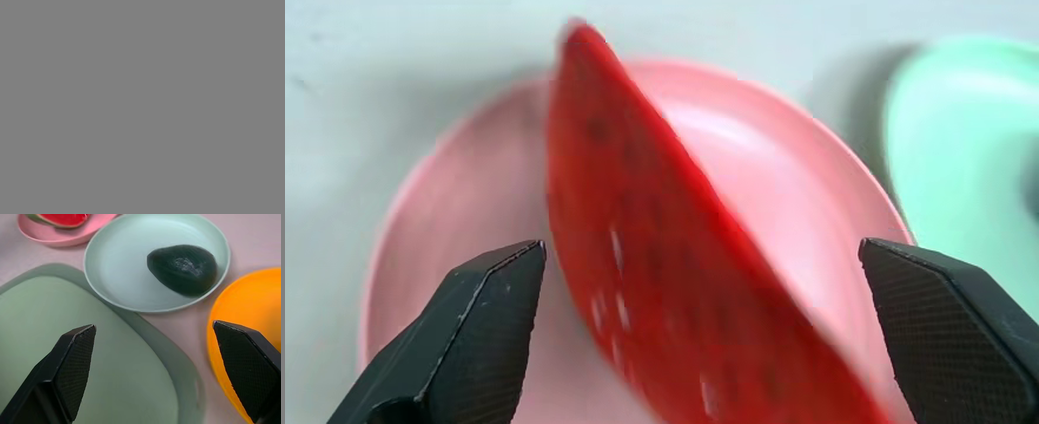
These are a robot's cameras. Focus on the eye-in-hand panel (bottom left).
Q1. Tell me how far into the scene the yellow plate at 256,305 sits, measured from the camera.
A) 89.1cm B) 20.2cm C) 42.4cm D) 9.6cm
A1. B)

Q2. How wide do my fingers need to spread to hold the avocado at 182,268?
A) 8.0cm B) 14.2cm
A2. A)

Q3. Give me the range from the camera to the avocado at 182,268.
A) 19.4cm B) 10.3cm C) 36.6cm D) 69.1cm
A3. A)

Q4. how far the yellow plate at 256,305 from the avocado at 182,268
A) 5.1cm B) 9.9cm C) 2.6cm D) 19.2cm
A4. B)

